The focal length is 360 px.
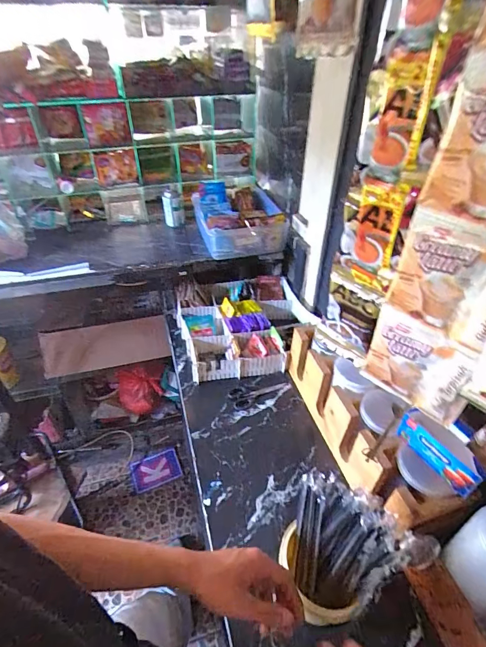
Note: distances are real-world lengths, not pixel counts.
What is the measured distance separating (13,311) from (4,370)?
23.7cm

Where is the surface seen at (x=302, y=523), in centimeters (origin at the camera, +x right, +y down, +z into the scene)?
(8.8, 29.8, 53.3)

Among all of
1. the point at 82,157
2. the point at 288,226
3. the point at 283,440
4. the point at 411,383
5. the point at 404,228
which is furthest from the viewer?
the point at 82,157

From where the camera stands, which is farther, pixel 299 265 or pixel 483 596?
pixel 299 265

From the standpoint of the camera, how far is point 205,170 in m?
1.26

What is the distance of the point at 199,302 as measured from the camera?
1049 millimetres

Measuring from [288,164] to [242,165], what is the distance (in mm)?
196

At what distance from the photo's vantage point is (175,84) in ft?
3.56

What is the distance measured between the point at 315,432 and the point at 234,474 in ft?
0.68

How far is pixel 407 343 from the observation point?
0.38m

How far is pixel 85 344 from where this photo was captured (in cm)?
127.8

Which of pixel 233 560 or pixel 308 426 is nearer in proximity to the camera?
pixel 233 560

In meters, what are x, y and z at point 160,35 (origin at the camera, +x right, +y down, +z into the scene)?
(-0.303, -1.056, 1.307)

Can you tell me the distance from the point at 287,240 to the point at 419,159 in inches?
29.76

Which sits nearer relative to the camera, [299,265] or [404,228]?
[404,228]

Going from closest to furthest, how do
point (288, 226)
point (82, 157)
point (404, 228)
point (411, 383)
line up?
1. point (404, 228)
2. point (411, 383)
3. point (288, 226)
4. point (82, 157)

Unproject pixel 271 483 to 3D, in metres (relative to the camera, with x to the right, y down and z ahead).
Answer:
(0.057, 0.325, 0.726)

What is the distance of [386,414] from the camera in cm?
66.9

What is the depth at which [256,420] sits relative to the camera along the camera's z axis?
0.84m

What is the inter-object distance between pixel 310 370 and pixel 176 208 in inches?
28.54

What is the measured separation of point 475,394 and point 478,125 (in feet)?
0.69

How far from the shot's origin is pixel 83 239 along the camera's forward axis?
3.902 ft

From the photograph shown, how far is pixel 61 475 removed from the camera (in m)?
1.11
